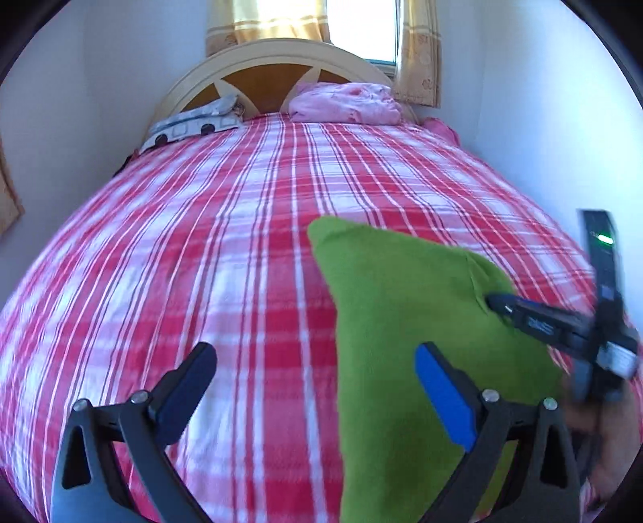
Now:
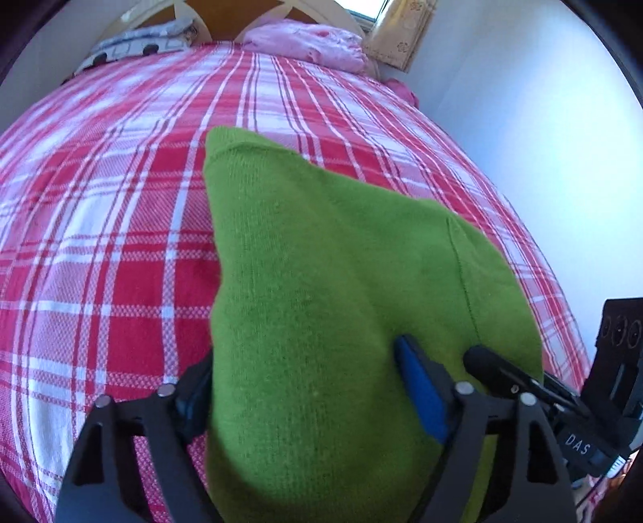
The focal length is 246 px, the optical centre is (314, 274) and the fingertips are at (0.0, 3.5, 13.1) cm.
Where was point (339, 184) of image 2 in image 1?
[400, 247]
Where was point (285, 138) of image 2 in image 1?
[357, 216]
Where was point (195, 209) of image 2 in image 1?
[310, 274]
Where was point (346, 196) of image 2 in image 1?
[404, 256]
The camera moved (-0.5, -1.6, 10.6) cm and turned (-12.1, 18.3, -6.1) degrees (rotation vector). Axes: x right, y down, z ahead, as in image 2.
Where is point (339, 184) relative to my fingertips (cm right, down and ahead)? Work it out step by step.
In image 1: (400, 247)
Lens distortion: too large to triangulate
Depth by eye ≈ 15.0 cm
Right of the camera ≈ 1.6 cm
Down from the camera ≈ -5.8 cm
From the fingertips = (right, down, depth) − fingertips = (1.6, -5.8, 15.0) − (0.0, 3.5, 13.1) = (1.6, -9.3, 1.9) cm
Between the fingers? no
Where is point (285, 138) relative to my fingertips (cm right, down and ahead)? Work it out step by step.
In image 1: (357, 216)
Lens distortion: too large to triangulate
Depth by eye ≈ 24.6 cm
Right of the camera ≈ -3.3 cm
Down from the camera ≈ -15.3 cm
From the fingertips = (right, down, depth) − fingertips = (-3.3, -15.3, 24.6) − (0.0, 3.5, 13.1) = (-3.3, -18.8, 11.5) cm
Between the fingers? no
